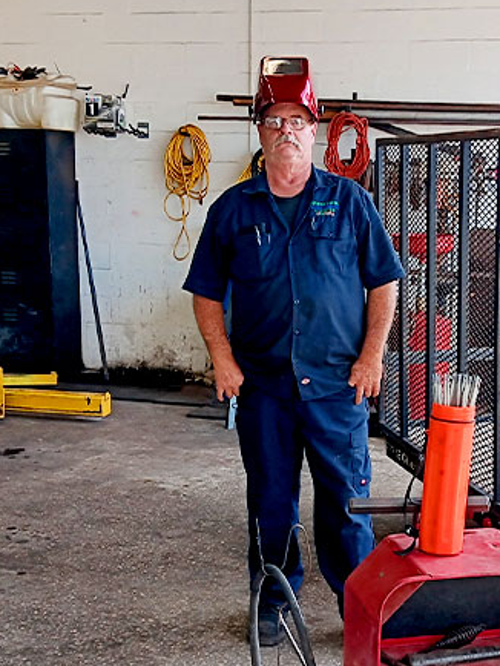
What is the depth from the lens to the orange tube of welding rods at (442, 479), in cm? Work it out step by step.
Edge pixels: (453, 406), (439, 556)
Actual size across the view ~ 27.4 cm
Apparent size = sqrt((453 - 439)**2 + (556 - 406)**2) = 151 px
Focal length ~ 850 px
Depth = focal length * actual size / apparent size = 850 * 27.4 / 151 = 154.2 cm
